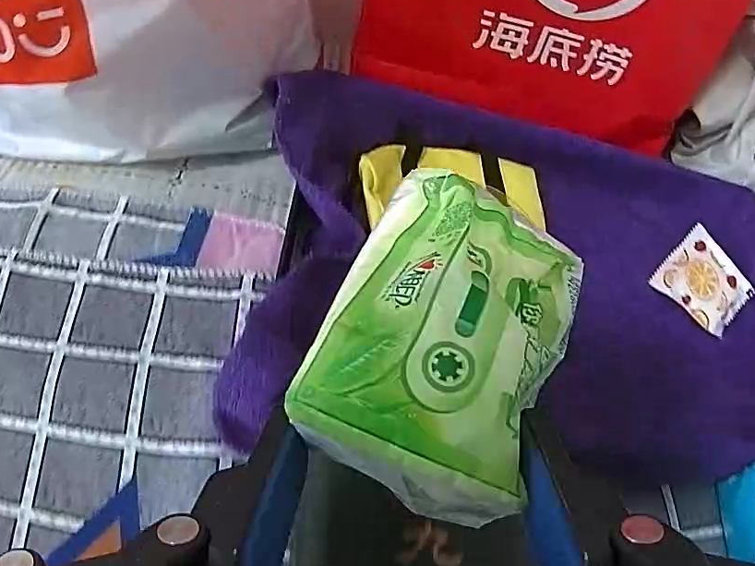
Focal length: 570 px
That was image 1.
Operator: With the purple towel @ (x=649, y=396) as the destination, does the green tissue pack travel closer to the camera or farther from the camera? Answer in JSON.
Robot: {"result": "farther"}
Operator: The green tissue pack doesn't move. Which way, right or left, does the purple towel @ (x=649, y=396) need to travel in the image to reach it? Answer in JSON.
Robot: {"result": "left"}
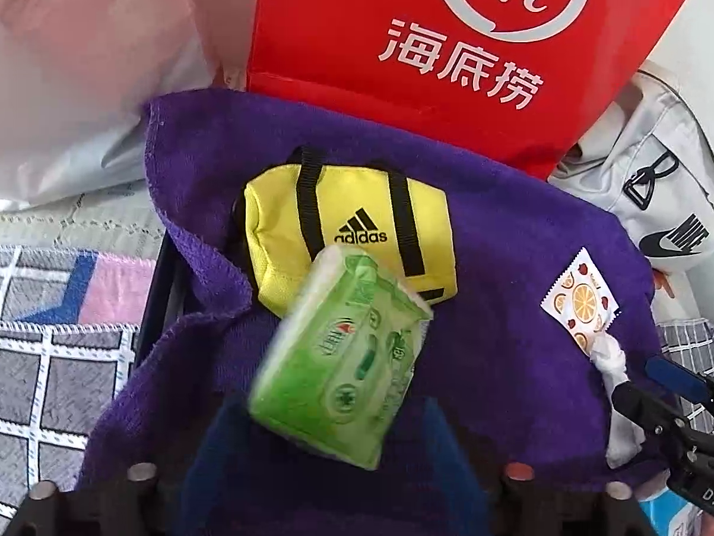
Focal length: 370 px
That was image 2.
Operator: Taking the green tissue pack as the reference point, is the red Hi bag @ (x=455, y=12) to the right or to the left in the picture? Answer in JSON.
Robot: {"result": "right"}
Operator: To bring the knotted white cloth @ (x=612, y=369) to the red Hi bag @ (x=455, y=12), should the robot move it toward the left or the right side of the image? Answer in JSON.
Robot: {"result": "left"}
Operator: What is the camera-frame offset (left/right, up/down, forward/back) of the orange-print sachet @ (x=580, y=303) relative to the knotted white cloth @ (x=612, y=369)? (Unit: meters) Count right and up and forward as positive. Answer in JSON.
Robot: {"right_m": -0.015, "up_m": 0.044, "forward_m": 0.023}
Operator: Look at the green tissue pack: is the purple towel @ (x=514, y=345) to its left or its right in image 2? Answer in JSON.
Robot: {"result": "right"}
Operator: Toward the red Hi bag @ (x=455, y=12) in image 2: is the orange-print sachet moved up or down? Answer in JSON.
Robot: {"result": "up"}
